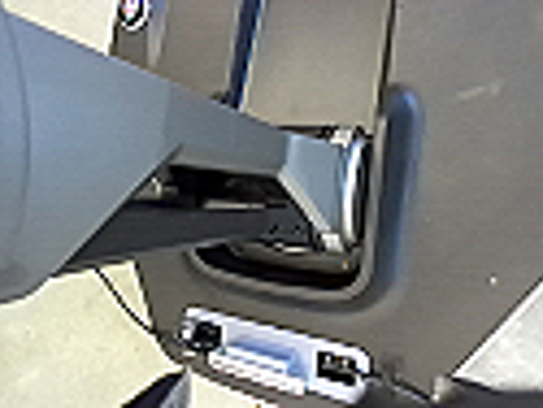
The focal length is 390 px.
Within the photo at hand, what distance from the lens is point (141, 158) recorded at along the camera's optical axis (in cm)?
14.1

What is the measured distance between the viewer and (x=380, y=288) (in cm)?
38.2

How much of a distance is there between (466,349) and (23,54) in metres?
0.383

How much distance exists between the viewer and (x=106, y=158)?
12.5 cm

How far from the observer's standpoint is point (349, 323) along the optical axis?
1.297 feet

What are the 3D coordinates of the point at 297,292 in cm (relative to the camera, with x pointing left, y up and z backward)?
(-2.6, -9.0, -39.5)

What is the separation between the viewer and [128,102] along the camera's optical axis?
132mm

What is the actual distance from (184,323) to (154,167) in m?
0.380

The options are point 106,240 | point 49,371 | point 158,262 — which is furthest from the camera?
point 49,371

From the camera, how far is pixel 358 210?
13.72 inches

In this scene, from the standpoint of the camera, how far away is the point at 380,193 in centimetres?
36.4

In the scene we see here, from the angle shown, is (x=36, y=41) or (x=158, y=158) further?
(x=158, y=158)

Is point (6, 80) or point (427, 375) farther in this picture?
point (427, 375)

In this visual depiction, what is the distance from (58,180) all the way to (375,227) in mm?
296

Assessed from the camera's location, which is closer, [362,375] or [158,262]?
[362,375]

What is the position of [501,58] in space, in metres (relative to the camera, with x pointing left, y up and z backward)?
(-0.212, 0.135, -0.368)

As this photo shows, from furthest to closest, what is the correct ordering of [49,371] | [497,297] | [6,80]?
1. [49,371]
2. [497,297]
3. [6,80]

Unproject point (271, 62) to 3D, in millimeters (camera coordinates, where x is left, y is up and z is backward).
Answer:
(0, 185, -513)

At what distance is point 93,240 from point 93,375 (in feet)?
3.269

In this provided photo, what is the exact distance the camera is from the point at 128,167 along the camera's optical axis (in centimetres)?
13.5

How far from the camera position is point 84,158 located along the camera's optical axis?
0.117m

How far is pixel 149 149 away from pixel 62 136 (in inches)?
1.40

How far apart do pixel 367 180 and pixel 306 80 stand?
188 mm
